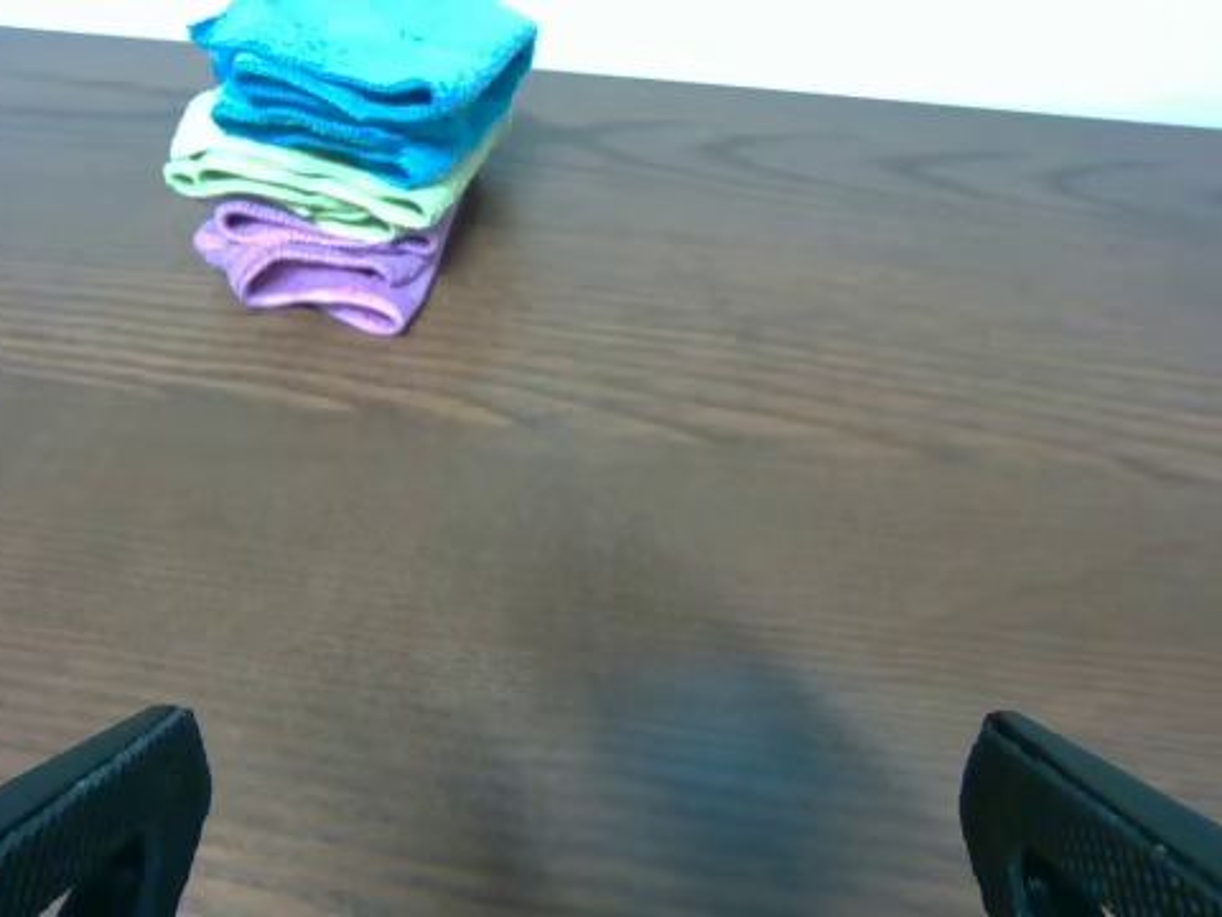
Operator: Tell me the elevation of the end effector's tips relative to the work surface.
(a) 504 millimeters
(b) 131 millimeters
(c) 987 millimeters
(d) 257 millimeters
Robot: (b)
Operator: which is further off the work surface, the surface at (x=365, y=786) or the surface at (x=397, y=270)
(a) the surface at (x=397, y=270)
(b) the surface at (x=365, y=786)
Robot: (a)
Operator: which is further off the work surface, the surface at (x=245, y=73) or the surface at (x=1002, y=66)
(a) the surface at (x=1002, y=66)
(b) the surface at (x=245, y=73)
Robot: (b)
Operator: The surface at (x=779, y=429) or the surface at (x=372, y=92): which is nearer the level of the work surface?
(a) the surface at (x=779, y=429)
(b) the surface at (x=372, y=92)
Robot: (a)
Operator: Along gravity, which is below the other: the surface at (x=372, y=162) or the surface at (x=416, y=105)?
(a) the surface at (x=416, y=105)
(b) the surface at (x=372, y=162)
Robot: (b)
